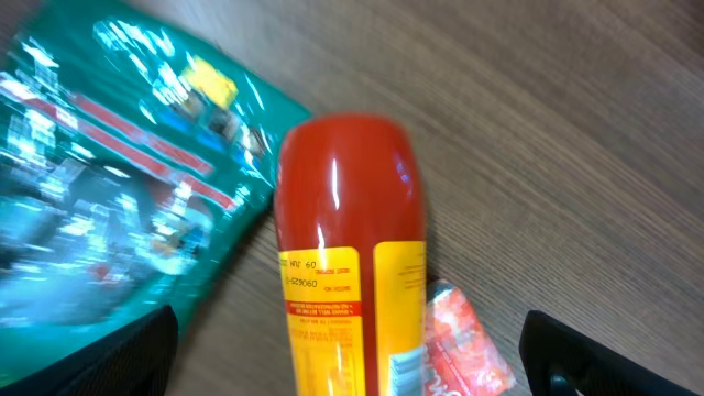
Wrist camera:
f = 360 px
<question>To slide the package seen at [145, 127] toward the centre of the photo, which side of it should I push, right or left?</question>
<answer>left</answer>
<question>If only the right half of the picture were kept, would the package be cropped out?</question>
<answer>yes</answer>
